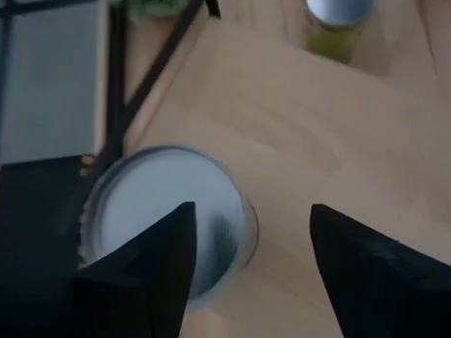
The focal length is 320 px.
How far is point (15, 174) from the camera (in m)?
1.37
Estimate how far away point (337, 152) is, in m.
0.22
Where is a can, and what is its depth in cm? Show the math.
Position in the image: (339, 6)
Endpoints: (308, 25), (363, 25)
Apparent span = 363 - 308 = 55 px
Physical span ≈ 5.3 cm
Distance = focal length * physical span / apparent span = 320 * 5.3 / 55 = 30.8 cm
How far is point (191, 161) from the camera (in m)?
0.13
